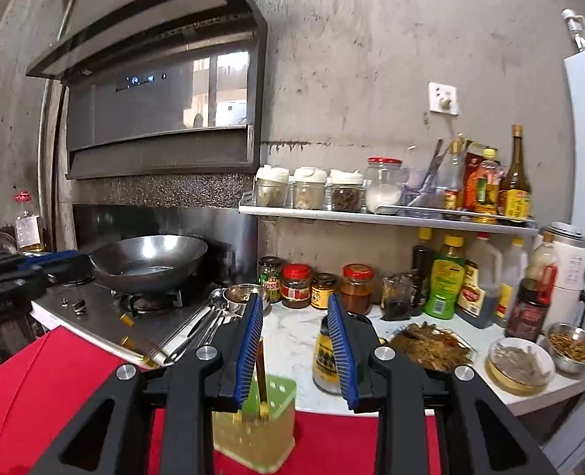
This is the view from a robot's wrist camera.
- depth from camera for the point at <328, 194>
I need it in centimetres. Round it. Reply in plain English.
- That's 65 cm.
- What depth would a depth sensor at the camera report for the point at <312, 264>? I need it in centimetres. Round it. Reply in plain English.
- 79 cm from the camera.
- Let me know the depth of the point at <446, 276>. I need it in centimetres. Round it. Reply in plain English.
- The depth is 65 cm.
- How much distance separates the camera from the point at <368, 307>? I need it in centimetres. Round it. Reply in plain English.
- Approximately 71 cm.
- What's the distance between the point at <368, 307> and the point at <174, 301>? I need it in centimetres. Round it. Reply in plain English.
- Roughly 53 cm in a straight line.
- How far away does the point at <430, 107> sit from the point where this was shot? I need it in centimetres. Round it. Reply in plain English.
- I'd estimate 61 cm.
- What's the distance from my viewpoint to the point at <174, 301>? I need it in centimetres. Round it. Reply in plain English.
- Roughly 67 cm.
